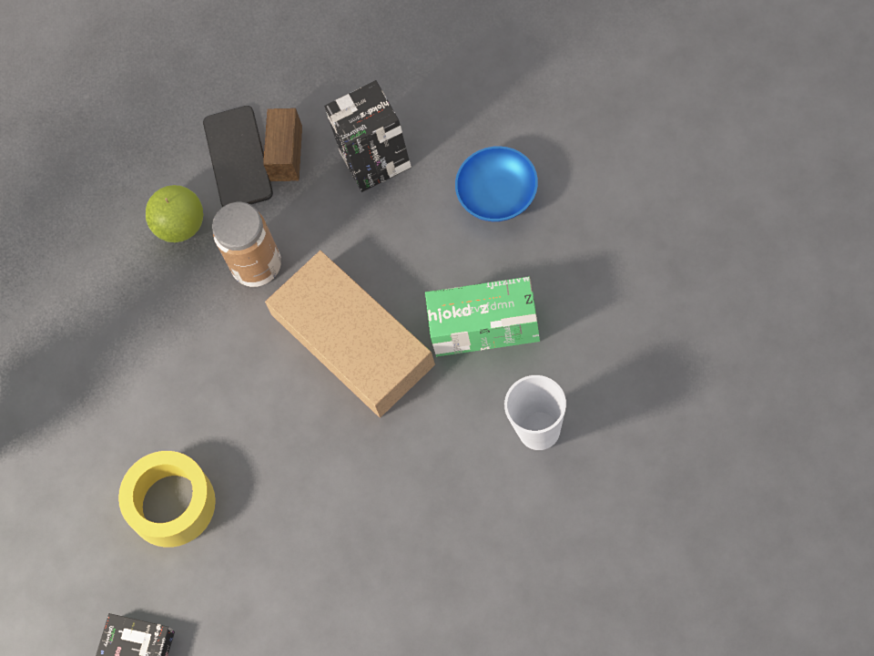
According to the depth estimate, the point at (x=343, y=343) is 223 cm from the camera.
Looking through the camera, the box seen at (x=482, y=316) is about 220 cm away.
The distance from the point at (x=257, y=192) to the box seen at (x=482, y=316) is 38 cm.
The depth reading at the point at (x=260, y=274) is 229 cm.
